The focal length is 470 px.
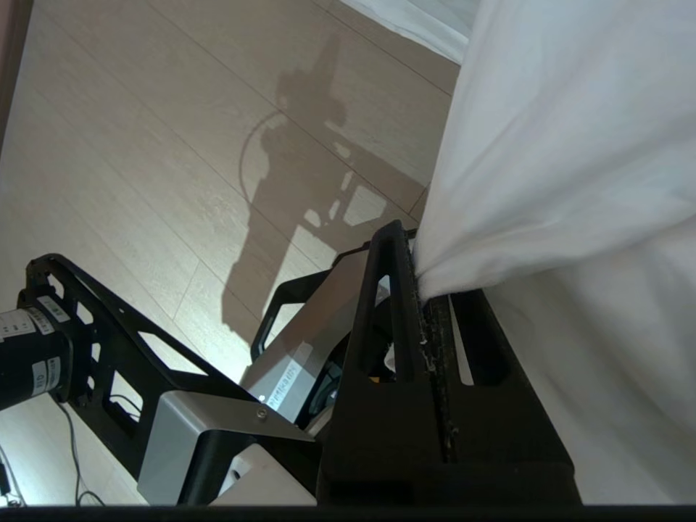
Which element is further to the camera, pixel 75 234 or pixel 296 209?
pixel 75 234

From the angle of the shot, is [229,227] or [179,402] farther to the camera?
[229,227]

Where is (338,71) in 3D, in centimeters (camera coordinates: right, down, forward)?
(-1.7, -33.5, 82.7)

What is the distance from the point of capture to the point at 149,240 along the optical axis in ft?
4.118

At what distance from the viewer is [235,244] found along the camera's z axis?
3.500ft

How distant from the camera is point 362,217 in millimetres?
851

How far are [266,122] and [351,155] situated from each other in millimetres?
217

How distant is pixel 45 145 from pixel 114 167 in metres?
0.354

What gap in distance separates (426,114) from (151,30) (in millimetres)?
740

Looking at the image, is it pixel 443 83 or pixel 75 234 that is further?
pixel 75 234

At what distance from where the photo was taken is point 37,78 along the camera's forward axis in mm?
1414

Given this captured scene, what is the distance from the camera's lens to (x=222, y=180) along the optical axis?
1050mm

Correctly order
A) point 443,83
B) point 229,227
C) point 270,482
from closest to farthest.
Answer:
point 270,482, point 443,83, point 229,227

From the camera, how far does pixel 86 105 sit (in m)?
1.300

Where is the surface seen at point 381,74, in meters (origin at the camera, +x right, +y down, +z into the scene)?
(0.056, -0.312, 0.778)

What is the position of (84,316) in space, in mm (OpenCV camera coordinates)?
(-260, 55, 478)

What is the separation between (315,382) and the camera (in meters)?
0.612

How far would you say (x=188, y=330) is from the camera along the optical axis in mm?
1231

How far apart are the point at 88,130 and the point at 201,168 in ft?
1.532

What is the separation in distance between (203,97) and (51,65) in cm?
63.3

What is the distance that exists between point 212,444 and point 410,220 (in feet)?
1.756

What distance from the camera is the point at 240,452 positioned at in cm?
37.7

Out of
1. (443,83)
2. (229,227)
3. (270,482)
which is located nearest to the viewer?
(270,482)
